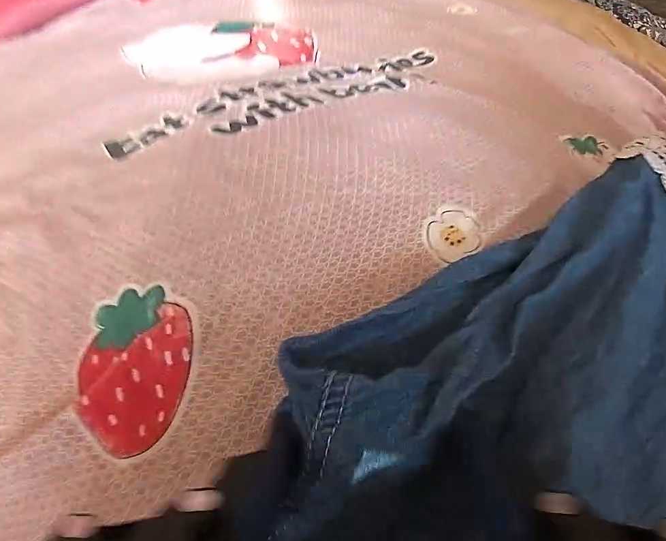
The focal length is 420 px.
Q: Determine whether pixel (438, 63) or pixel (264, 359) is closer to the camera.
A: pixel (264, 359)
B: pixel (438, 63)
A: A
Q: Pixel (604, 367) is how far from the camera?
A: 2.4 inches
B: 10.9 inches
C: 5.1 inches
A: C
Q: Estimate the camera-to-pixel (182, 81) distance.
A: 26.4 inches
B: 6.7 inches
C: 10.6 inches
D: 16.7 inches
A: C
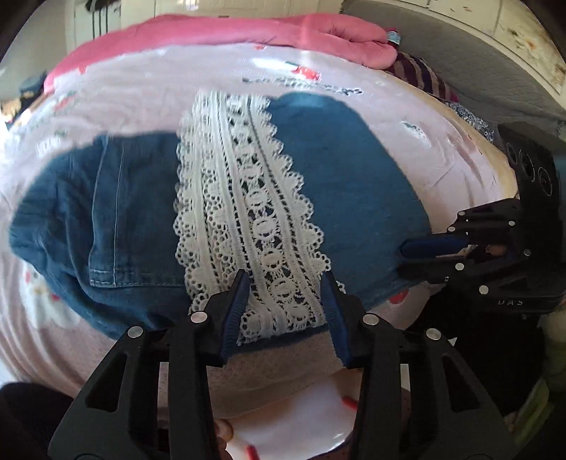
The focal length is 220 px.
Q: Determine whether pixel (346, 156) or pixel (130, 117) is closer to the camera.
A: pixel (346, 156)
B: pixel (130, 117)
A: A
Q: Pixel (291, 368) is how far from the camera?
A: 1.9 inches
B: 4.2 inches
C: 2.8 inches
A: B
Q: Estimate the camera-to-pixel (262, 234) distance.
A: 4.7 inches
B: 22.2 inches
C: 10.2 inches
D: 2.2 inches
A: A
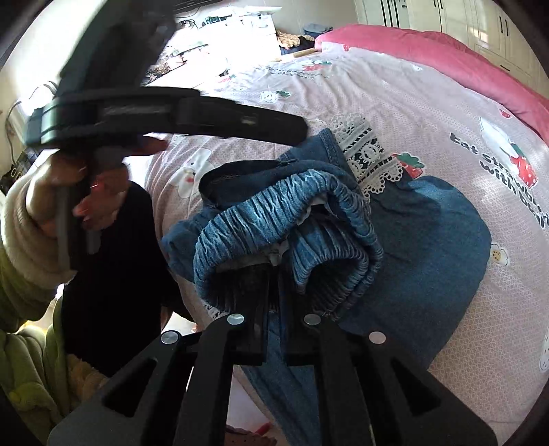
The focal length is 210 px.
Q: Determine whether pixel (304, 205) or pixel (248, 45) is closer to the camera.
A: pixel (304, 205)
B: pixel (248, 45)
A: A
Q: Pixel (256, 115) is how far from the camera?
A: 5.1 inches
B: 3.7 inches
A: B
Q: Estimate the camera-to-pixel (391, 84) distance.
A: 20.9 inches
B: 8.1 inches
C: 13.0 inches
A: C
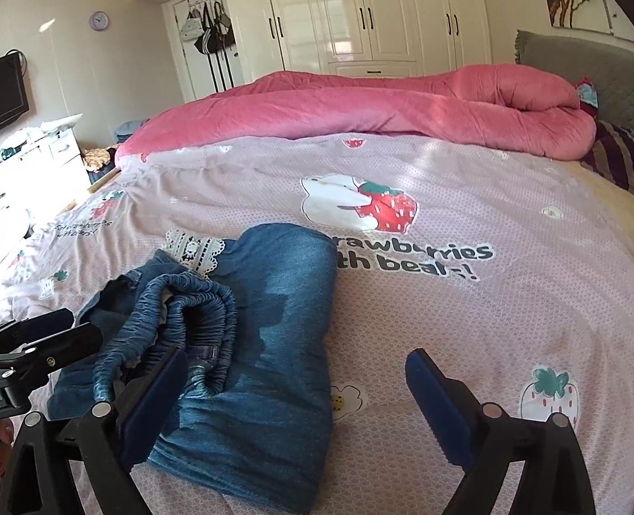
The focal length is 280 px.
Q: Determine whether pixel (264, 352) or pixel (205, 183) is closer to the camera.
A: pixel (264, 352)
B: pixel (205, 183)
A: A
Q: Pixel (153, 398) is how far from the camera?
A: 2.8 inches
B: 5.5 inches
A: A
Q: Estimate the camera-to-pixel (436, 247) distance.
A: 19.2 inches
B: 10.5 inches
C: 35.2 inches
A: B
